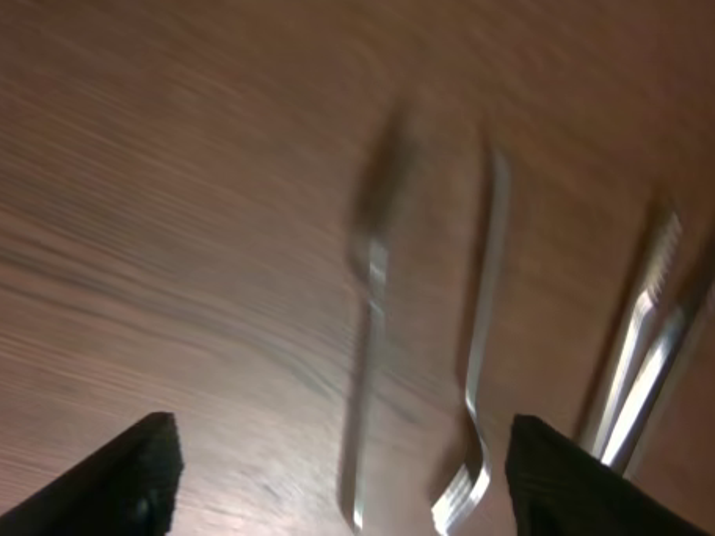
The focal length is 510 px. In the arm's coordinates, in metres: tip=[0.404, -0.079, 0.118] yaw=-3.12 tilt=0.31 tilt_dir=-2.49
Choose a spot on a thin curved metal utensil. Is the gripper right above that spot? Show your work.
Thin curved metal utensil: pixel (464, 489)
Spot straight below the gripper: (264, 261)
Error right in the image ≈ 0.102 m
Error up in the image ≈ -0.131 m
Image right, in the arm's axes = (cos(yaw), sin(yaw)) = (cos(-3.12), sin(-3.12)) = (-1.000, -0.022)
Image up, in the arm's axes = (-sin(yaw), cos(yaw)) = (0.022, -1.000)
Move = error right · image right + error up · image up = 0.102 · (-1.000, -0.022) + (-0.131) · (0.022, -1.000) = (-0.105, 0.129) m
Goal = tip + move = (0.404, -0.079) + (-0.105, 0.129) = (0.299, 0.050) m
Length of the move = √((-0.105)² + 0.129²) = 0.166 m
Lined up (within 0.02 m)? 0.166 ≥ 0.02, so no
